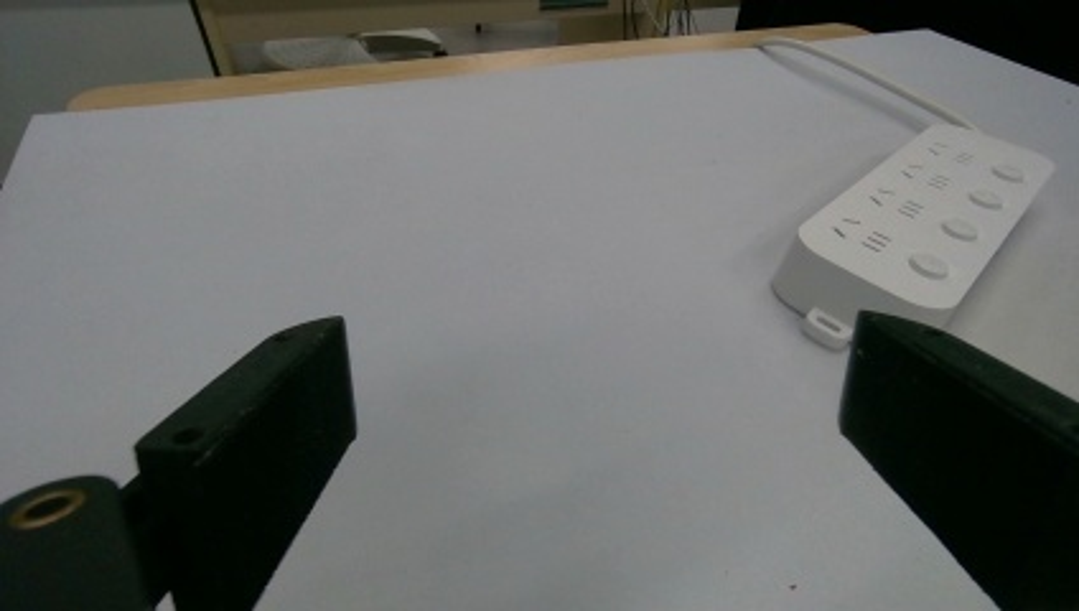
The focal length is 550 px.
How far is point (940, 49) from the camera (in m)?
0.546
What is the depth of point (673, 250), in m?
0.276
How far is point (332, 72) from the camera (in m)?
0.470
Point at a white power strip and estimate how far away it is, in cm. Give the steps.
Pixel: (919, 217)
Edge pixels: (849, 189), (975, 279)
Size in pixels = √((975 - 849)² + (279 - 189)²) = 155 px
Real size ≈ 6.9 cm
Distance from the camera = focal length · real size / size in pixels = 550 · 6.9 / 155 = 24.5 cm
